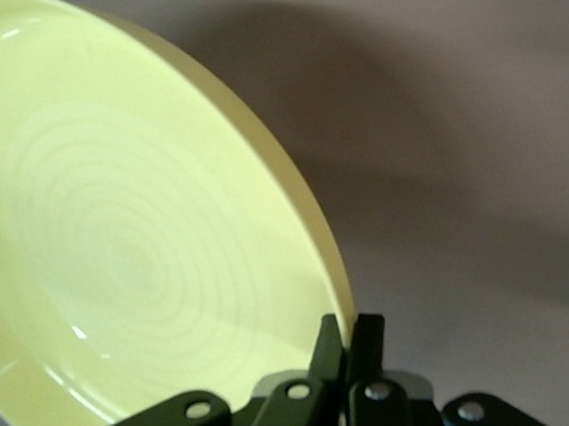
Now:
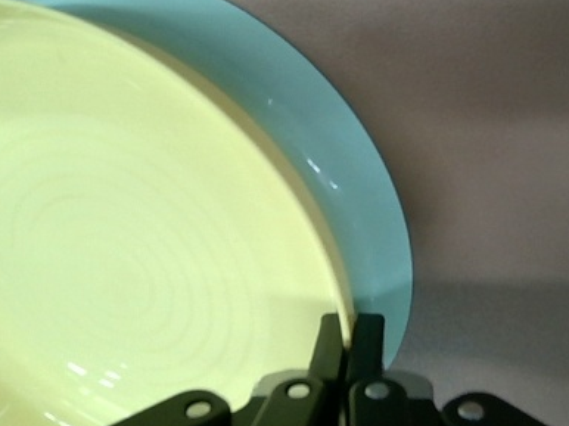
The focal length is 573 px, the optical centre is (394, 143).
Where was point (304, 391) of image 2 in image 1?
on the gripper
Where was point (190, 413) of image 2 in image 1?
on the gripper
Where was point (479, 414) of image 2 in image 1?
on the gripper
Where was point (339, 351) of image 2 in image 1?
on the gripper
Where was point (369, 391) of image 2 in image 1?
on the gripper
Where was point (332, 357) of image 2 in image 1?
on the gripper
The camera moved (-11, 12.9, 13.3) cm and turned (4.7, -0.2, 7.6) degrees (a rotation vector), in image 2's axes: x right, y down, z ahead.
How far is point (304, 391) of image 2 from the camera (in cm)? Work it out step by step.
Match in image 1: it moves with the camera, so can't triangulate
Estimated depth ~ 11.8 cm
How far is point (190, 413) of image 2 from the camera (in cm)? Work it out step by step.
Match in image 1: it moves with the camera, so can't triangulate
Estimated depth ~ 10.8 cm
